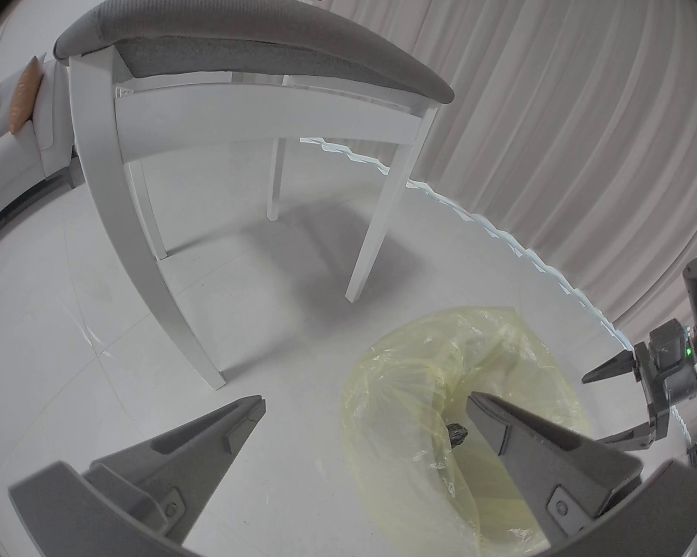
Operator: Which is closer to the camera if you compare the point at (218, 195) and the point at (308, 118)?
Robot: the point at (308, 118)
Operator: Need depth of the point at (235, 243) from the camera. (Unit: mm) No need to be exact.
Robot: 570 mm
Operator: Looking from the camera, how much further away is the point at (541, 159) than the point at (492, 409)? (Unit: mm) No need to be exact.
Robot: 727 mm
Operator: Could you check which is nearer to the camera, the point at (199, 142) or the point at (452, 142)?
Robot: the point at (199, 142)
Operator: In three-dimensional space, how far apart are the point at (452, 142) and the point at (235, 243)? (Unit: mm) No need to be exact.
Robot: 1169 mm
Operator: Give the 3D distance separating the point at (308, 118) and the point at (218, 195). (Unit: mm) No need to be exact.
Robot: 722 mm
